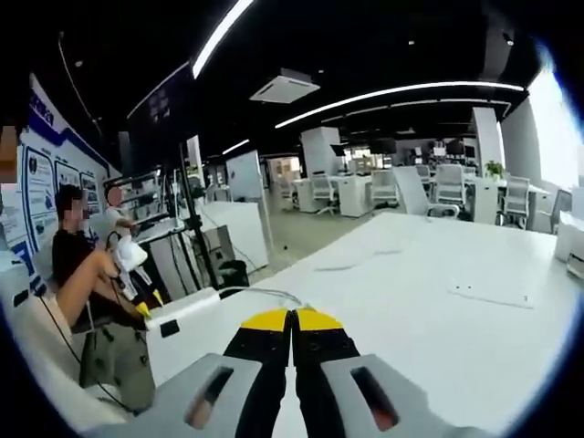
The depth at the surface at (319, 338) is 0.07 meters.
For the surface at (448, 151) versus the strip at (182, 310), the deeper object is the surface at (448, 151).
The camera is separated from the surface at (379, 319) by 0.31 meters.
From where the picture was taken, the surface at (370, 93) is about 3.03 meters away.
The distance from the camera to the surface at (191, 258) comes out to 1.64 meters.
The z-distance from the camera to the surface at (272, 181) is 5.17 meters.
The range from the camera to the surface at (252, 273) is 2.09 meters.
